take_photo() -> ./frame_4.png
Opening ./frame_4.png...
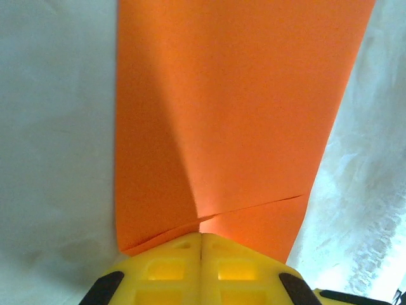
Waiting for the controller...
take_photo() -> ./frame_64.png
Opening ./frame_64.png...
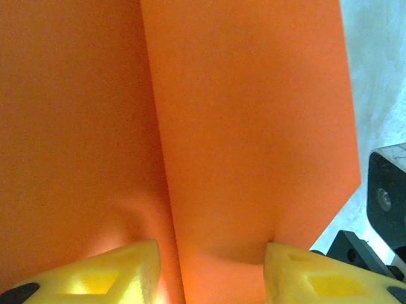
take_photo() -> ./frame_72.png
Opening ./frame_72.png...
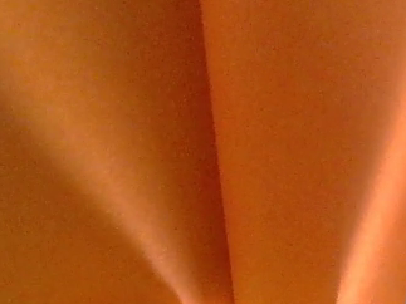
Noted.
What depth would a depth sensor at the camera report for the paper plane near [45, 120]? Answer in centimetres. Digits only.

6.1

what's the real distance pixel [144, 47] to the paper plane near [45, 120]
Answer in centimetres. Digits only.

1.5

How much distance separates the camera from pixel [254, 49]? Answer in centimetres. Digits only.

7.0

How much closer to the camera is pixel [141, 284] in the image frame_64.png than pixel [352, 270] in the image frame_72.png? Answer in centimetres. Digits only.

2.4

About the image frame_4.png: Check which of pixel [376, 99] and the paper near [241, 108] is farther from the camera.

pixel [376, 99]

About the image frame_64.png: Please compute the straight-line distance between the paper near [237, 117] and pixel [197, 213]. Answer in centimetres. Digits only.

3.0

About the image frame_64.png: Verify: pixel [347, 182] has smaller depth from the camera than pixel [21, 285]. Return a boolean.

false

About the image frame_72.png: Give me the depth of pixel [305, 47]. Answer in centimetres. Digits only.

7.3

